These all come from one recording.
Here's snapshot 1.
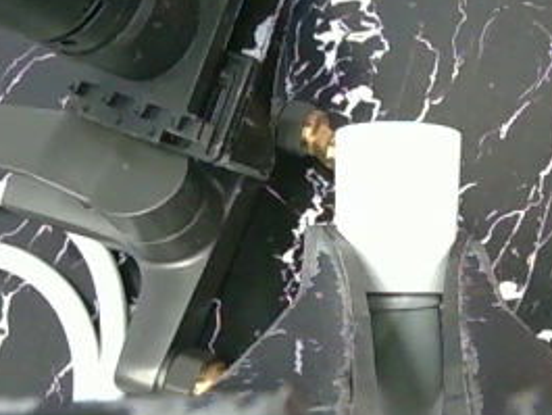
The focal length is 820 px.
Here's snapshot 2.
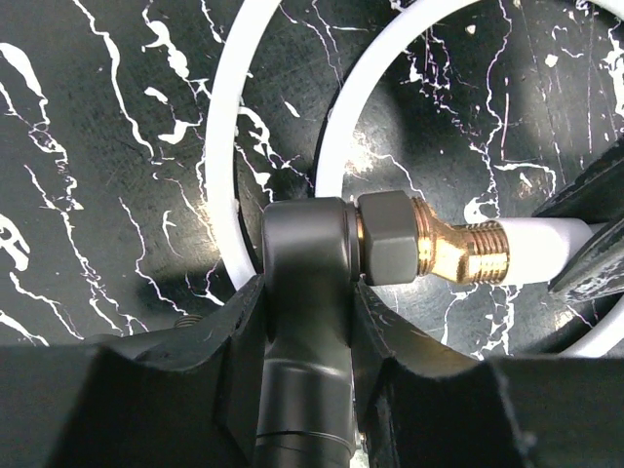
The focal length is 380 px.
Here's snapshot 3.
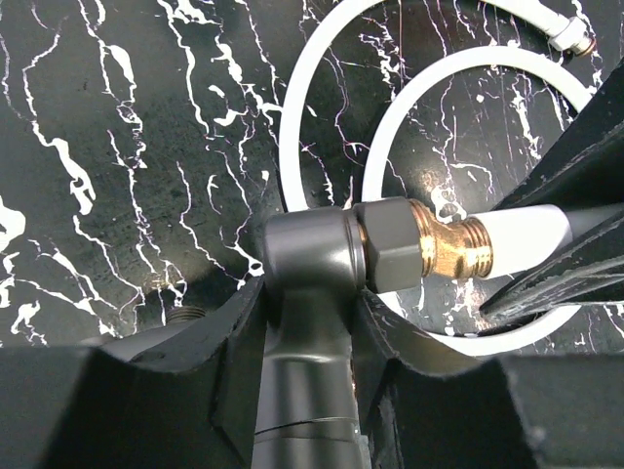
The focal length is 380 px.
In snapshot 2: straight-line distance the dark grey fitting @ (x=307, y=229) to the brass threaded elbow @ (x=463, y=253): 1.9 in
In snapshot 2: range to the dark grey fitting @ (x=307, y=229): 4.3 in
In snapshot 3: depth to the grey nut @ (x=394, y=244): 4.1 in
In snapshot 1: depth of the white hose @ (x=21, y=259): 19.5 in
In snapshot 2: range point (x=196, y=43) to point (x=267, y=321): 5.6 in
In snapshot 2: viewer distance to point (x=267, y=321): 5.2 in
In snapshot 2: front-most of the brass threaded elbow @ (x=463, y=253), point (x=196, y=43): the brass threaded elbow @ (x=463, y=253)
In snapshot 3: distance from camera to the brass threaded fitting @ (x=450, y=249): 4.4 in
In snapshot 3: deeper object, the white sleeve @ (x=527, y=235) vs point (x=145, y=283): point (x=145, y=283)
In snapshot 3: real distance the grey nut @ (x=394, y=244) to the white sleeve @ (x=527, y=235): 1.8 in
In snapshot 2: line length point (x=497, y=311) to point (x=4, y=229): 11.4 in
